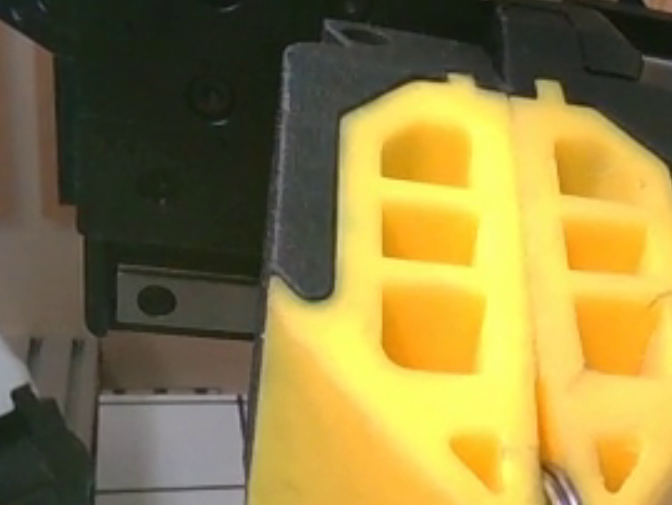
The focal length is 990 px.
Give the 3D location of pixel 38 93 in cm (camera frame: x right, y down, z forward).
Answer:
(-19.4, -10.2, 71.9)

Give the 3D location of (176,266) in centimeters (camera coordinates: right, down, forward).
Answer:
(-2.3, 0.2, 15.6)

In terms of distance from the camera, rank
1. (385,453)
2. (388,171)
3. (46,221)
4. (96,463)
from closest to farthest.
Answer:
(385,453) < (388,171) < (96,463) < (46,221)

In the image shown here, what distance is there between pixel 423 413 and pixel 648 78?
0.084m

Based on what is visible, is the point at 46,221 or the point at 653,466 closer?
the point at 653,466

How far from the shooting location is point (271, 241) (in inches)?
3.89

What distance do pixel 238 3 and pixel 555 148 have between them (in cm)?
4.6

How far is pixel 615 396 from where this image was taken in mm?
90

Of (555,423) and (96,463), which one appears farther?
(96,463)

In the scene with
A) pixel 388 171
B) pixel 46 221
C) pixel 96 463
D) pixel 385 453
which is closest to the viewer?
pixel 385 453

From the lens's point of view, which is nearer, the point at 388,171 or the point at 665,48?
the point at 388,171

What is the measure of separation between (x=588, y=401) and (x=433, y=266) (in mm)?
20

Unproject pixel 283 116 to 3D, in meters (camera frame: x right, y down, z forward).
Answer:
(-0.005, -0.014, 0.109)

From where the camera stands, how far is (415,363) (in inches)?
3.85

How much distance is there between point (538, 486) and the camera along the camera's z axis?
3.29 inches

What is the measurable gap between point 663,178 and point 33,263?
70.8 centimetres

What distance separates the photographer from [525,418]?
3.44 inches

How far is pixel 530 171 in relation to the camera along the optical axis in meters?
0.109

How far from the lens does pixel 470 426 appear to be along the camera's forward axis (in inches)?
3.39

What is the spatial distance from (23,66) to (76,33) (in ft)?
1.990

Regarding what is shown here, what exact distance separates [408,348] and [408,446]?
0.015m

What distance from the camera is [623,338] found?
0.099 metres

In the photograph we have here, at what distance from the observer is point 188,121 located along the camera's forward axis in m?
0.141
